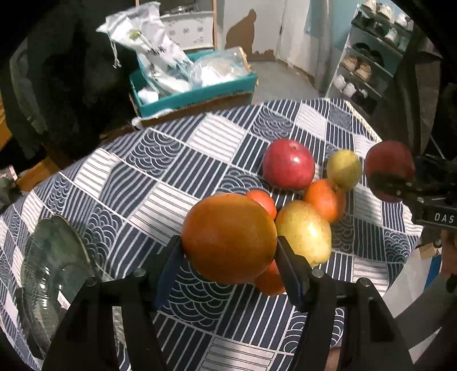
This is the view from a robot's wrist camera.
Q: Determine whether the orange @ x=229, y=233 is wider than 8 centimetres.
[A] Yes
[B] No
A: B
Q: Is it the dark red apple @ x=288, y=165 or the orange @ x=229, y=233 that's farther from the camera?
[A] the dark red apple
[B] the orange
A: A
Q: Please compute the straight-line distance between the orange @ x=229, y=233 and the dark red apple @ x=288, y=165.
[A] 28.7 centimetres
[B] 14.1 centimetres
A: B
